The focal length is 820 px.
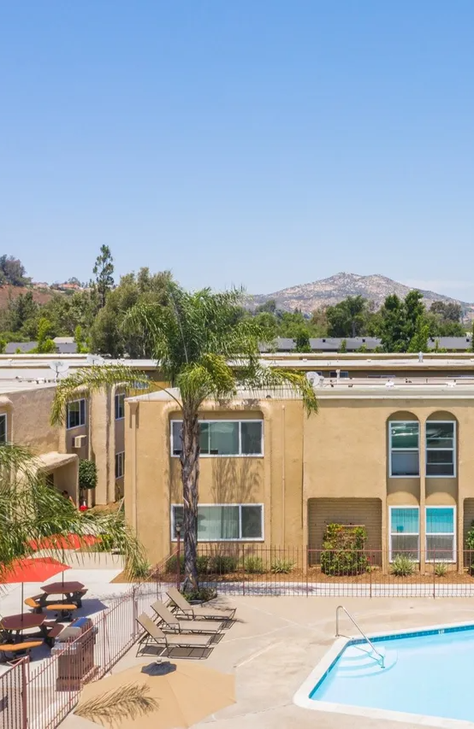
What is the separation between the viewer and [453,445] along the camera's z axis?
2406cm

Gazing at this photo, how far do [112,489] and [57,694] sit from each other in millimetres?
21348

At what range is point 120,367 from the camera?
21.5m

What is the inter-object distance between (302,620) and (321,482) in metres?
4.96

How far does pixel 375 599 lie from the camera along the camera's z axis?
852 inches

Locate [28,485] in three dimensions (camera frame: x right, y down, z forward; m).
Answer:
(-3.86, 2.24, 15.24)

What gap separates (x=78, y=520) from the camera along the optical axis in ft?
48.2

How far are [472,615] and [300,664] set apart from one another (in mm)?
5301

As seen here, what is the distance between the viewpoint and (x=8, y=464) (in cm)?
1465

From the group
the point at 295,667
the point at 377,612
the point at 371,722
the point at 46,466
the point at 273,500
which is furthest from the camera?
the point at 46,466

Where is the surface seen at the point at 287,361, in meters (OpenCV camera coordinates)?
(2.66, -0.18, 43.69)

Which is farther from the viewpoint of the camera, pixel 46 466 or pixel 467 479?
pixel 46 466

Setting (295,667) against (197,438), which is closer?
(295,667)

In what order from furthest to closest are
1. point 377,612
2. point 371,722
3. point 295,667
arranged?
point 377,612
point 295,667
point 371,722

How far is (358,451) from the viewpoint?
945 inches

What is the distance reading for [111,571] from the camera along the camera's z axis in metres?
24.8

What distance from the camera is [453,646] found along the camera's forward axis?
18984mm

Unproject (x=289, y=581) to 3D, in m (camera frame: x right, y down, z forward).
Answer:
(1.48, 6.11, 23.14)

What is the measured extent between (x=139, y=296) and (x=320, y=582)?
51.8 meters

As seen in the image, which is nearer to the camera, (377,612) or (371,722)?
(371,722)

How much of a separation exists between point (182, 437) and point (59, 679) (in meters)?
7.97

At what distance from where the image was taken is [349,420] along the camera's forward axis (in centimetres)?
2406

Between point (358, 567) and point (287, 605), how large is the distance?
3.33 metres
